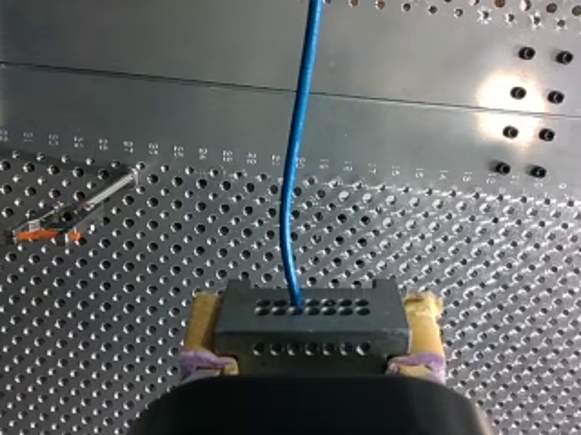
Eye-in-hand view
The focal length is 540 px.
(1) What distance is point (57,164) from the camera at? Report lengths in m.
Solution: 0.456 m
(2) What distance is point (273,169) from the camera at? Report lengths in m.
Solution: 0.454 m
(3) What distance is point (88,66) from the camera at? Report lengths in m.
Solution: 0.434 m
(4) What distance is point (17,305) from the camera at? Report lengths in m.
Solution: 0.492 m
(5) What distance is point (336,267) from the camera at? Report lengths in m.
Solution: 0.477 m
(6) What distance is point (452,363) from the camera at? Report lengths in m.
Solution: 0.501 m
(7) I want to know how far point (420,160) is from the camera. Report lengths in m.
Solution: 0.450 m
